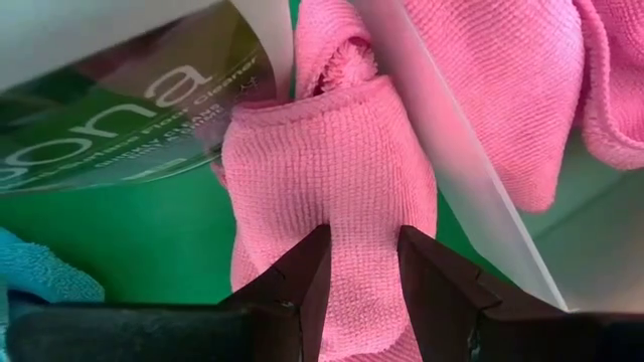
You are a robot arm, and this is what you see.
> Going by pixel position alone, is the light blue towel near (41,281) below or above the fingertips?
Below
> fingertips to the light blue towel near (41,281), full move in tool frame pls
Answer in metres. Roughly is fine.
left: 0.13, down: 0.03, forward: 0.02
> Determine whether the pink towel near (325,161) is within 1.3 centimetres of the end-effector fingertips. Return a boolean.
False
